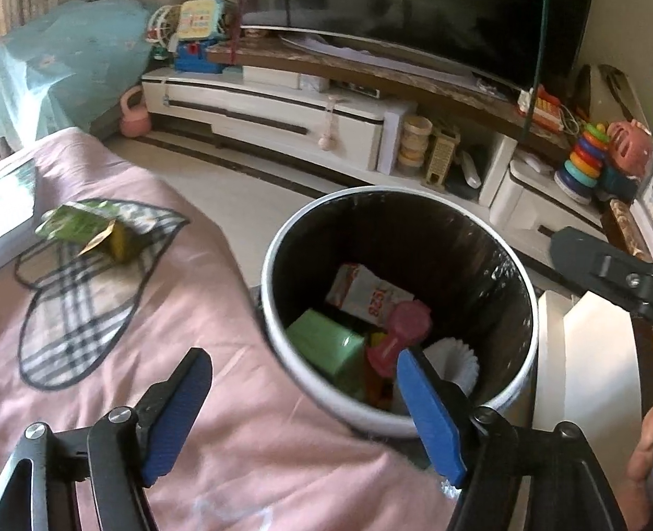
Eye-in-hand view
<question>What depth does the camera see the round bin @ x=529, y=343 at?</question>
<answer>0.185 m</answer>
<question>Estimate depth: the point at x=427, y=509.</question>
<answer>0.135 m</answer>
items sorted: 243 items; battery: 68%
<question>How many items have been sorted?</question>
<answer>243 items have been sorted.</answer>
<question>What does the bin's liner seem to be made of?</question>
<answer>It seems to be made of thin black plastic.</answer>
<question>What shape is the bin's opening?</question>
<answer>The bin's opening is round.</answer>
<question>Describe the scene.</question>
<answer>A gripper with blue pads is over a pink bed cover, beside a round bin lined with a black bag that holds a few discarded items. A green wrapper lies on the bed cover. Behind are a low white cabinet, a large dark TV and some colourful toys.</answer>
